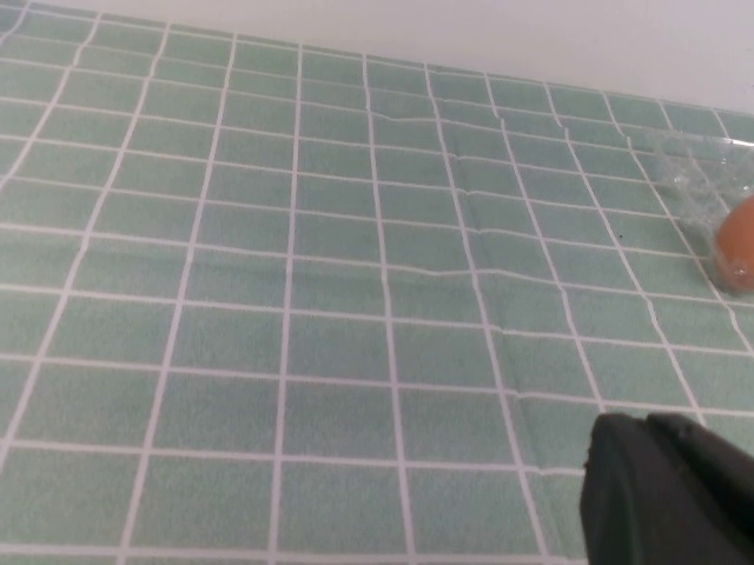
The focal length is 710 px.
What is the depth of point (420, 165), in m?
0.487
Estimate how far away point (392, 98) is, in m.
0.566
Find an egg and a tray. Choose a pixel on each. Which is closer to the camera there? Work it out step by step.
Egg: pixel (738, 243), depth ~ 43.8 cm
Tray: pixel (698, 177), depth ~ 53.5 cm
Comparison: 43.8 < 53.5
Answer: egg
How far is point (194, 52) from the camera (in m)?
0.567
